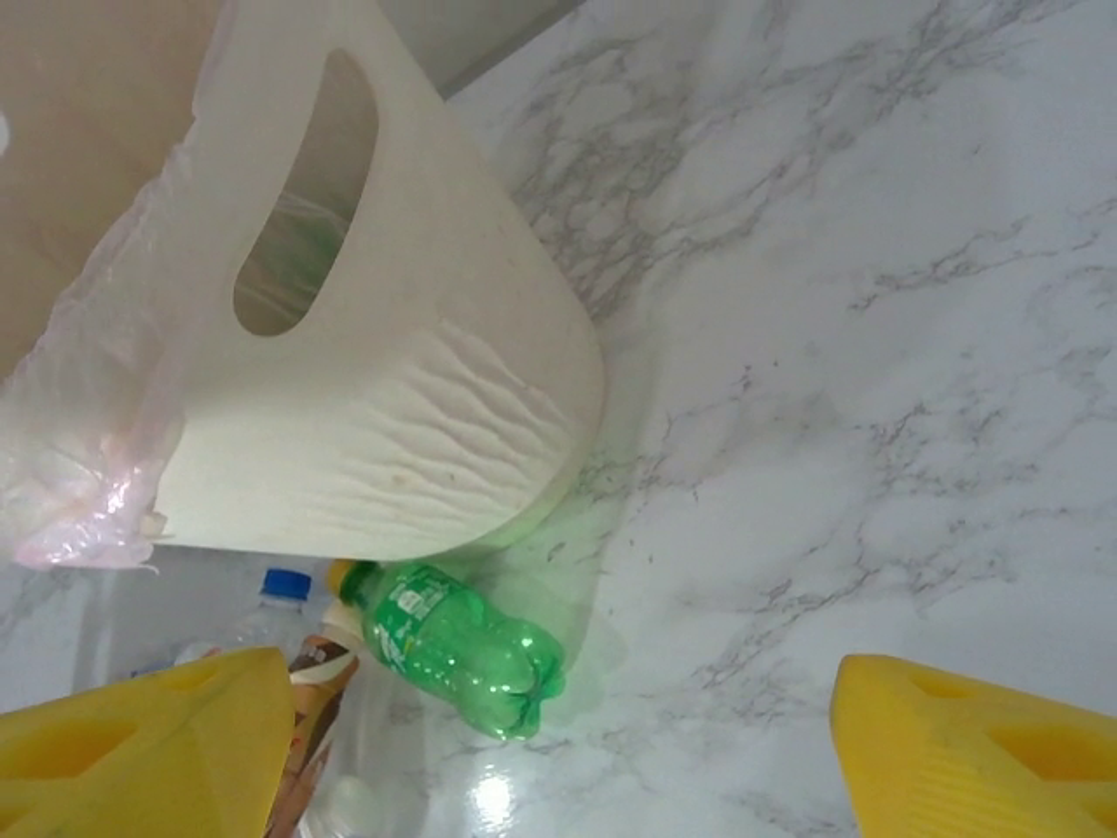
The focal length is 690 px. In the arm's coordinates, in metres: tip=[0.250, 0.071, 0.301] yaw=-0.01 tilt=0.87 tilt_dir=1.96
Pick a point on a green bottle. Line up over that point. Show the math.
Green bottle: at (486, 662)
Where the gripper would land: (809, 683)
Gap right in the picture ≈ -0.153 m
Gap up in the picture ≈ 0.009 m
Picture right, in the arm's axes = (cos(yaw), sin(yaw)) = (cos(-0.01), sin(-0.01)) = (1.000, -0.010)
Picture up, in the arm's axes = (-sin(yaw), cos(yaw)) = (0.010, 1.000)
Move = gap right × picture right + gap up × picture up = -0.153 × (1.000, -0.010) + 0.009 × (0.010, 1.000) = (-0.153, 0.011) m
Target = tip + move = (0.250, 0.071) + (-0.153, 0.011) = (0.097, 0.082) m
Distance to move = √((-0.153)² + 0.011²) = 0.153 m
Lined up to begin with (within 0.02 m)? 0.153 ≥ 0.02, so no
